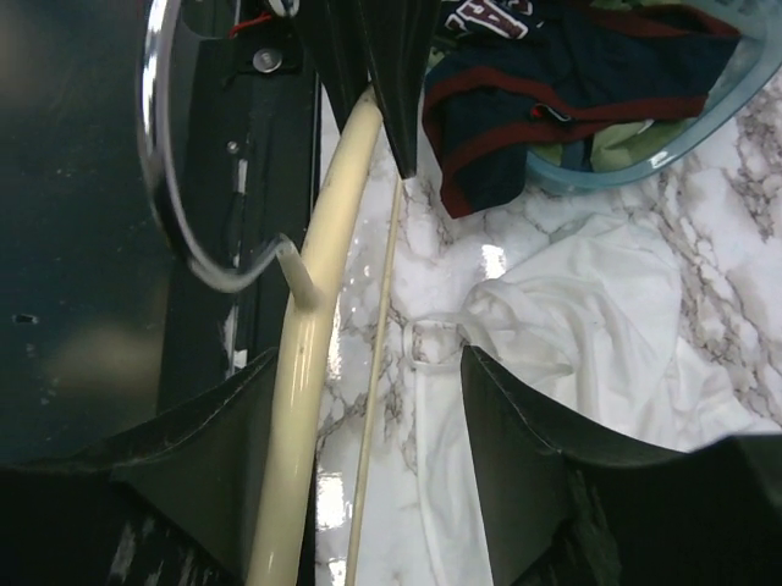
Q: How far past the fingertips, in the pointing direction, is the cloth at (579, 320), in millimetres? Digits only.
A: 134
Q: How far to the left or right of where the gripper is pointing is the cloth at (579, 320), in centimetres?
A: right: 14.6
